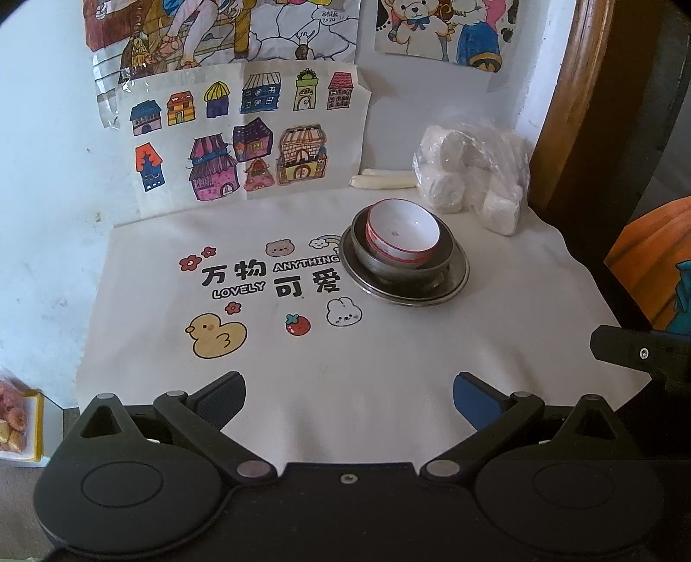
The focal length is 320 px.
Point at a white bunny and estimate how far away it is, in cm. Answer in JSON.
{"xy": [343, 312], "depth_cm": 38.5}
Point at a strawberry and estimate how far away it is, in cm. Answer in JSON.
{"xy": [298, 324], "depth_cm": 36.9}
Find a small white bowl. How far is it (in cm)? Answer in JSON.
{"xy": [403, 236], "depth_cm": 41.0}
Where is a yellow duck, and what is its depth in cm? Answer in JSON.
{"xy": [216, 335], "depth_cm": 34.8}
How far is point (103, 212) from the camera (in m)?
0.423
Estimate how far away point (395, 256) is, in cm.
36.8
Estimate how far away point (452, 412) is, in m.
0.311
